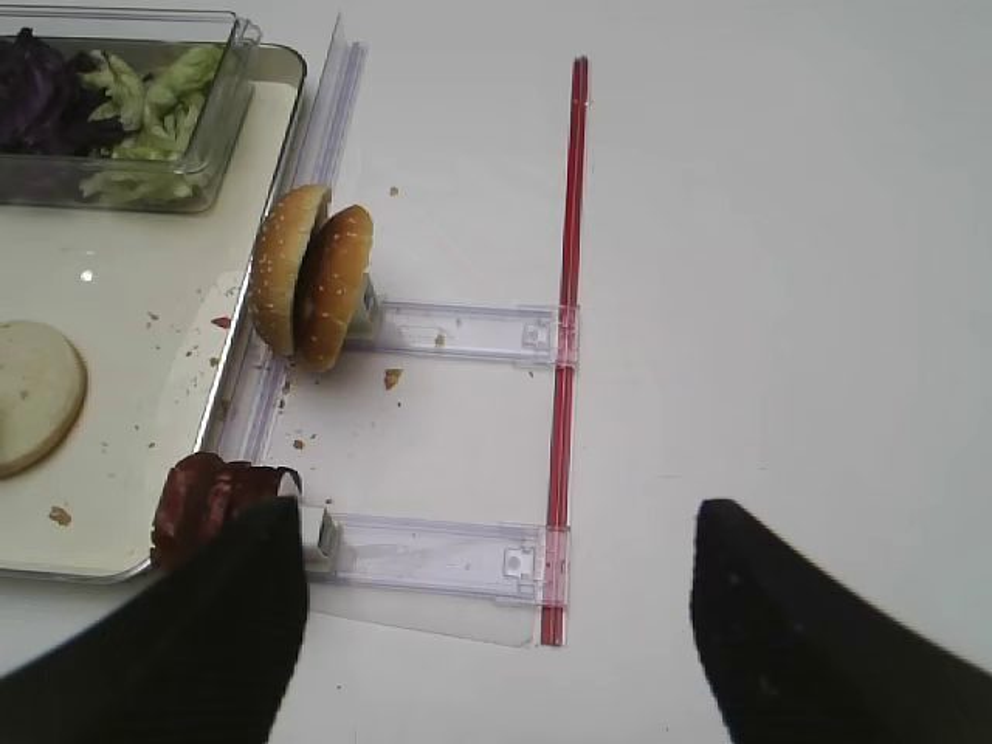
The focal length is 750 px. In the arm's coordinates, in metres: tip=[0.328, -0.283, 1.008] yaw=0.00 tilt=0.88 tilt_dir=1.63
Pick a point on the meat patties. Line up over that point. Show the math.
Meat patties: at (210, 502)
Spot straight below the gripper: (535, 695)
Offset right in the picture ≈ -0.141 m
Offset up in the picture ≈ 0.073 m
Picture right, in the arm's axes = (cos(yaw), sin(yaw)) = (cos(0.00), sin(0.00)) = (1.000, 0.000)
Picture up, in the arm's axes = (-sin(yaw), cos(yaw)) = (0.000, 1.000)
Move = offset right × picture right + offset up × picture up = -0.141 × (1.000, 0.000) + 0.073 × (0.000, 1.000) = (-0.141, 0.073) m
Goal = tip + move = (0.328, -0.283) + (-0.141, 0.073) = (0.187, -0.210) m
Distance to move = √((-0.141)² + 0.073²) = 0.159 m
Lined up already (within 0.02 m)? 0.159 ≥ 0.02, so no
